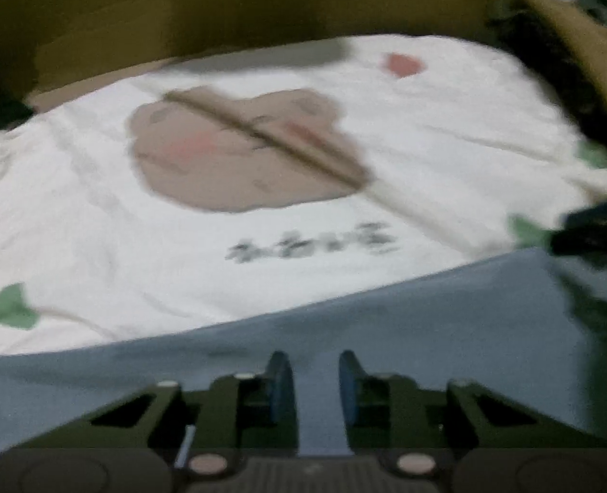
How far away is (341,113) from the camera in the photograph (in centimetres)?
26.5

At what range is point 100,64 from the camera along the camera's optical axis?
39.1 cm

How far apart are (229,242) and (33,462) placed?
14.8cm

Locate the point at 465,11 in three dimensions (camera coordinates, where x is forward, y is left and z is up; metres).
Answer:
(0.387, -0.231, 0.348)

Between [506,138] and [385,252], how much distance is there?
7.25 inches

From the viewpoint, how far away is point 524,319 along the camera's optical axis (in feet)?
0.516

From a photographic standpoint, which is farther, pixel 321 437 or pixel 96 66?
pixel 96 66

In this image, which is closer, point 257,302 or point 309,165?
point 257,302

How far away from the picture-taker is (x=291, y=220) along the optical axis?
7.66 inches

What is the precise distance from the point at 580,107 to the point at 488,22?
22.1 cm

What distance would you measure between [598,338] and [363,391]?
162mm

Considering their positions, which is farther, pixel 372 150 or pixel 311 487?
pixel 372 150

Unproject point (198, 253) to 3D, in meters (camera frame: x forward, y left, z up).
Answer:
(0.180, 0.055, -0.003)

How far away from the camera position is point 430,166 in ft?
0.755

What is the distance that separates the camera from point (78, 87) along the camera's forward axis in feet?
1.204

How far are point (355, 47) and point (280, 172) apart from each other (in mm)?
247

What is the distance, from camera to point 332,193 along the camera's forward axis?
208mm

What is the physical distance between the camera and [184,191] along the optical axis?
0.677 ft

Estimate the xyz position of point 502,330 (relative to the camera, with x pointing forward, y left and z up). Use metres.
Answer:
(0.154, -0.101, -0.041)

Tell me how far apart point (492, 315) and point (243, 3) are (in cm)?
44.4

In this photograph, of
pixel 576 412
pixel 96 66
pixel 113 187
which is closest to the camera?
pixel 576 412

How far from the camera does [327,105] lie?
271 millimetres

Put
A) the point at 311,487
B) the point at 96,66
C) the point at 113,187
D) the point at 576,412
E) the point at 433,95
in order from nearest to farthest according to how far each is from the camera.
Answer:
the point at 311,487, the point at 576,412, the point at 113,187, the point at 433,95, the point at 96,66
